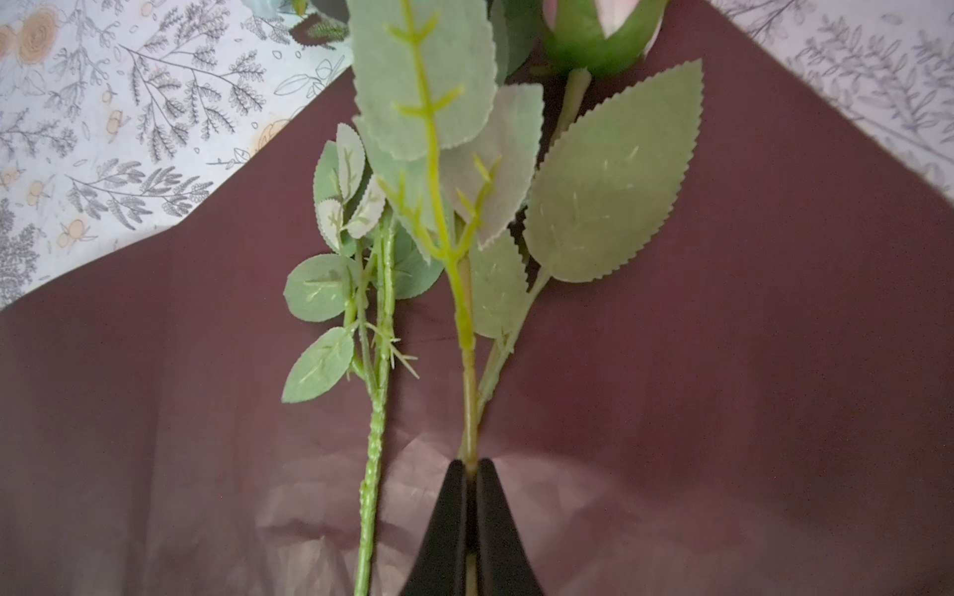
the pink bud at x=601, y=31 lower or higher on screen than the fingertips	Higher.
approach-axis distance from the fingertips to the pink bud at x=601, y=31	0.07 m.
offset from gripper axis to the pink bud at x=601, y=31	Right 0.04 m, up 0.11 m.
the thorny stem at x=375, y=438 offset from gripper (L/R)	Left 0.04 m.
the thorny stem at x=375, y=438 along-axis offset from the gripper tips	0.03 m.
